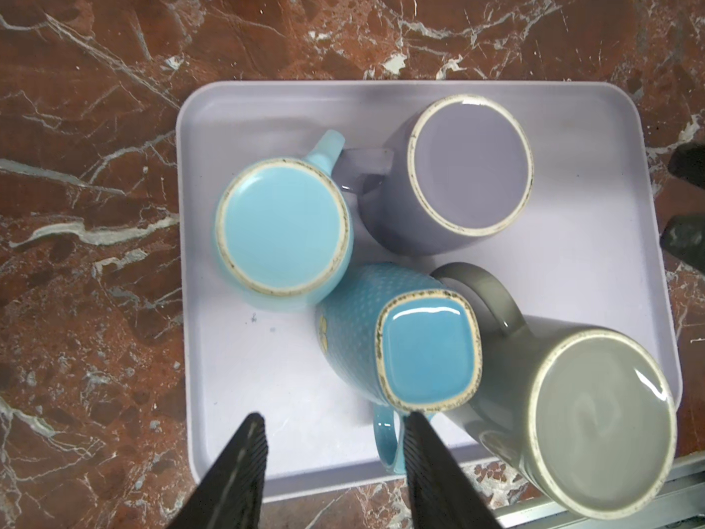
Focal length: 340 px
### Suppose the robot wants the handle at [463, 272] dead centre in its view. Should it rotate the camera right or left?
right

### From the camera's view, the handle is on which side of the teal mug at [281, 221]: left or right?
right

